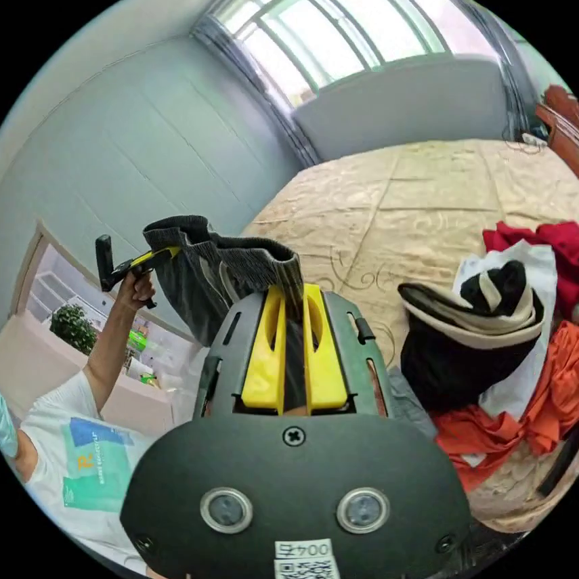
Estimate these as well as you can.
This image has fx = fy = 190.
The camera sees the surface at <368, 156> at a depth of 1411 millimeters.
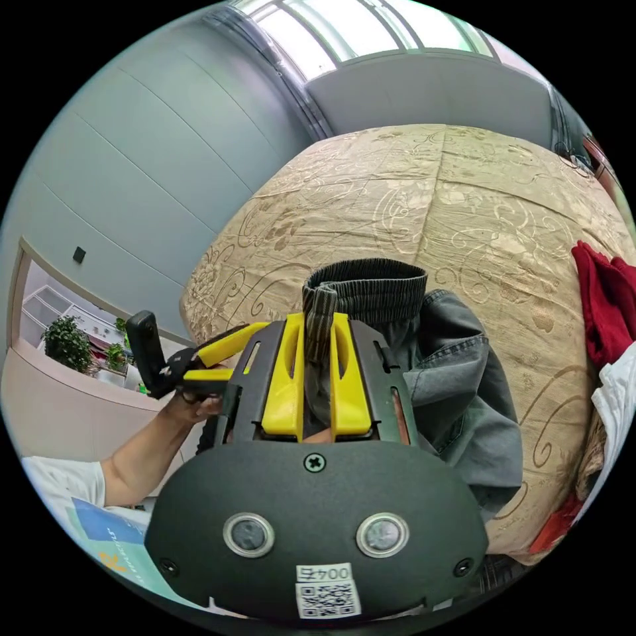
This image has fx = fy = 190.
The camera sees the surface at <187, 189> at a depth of 1279 millimeters.
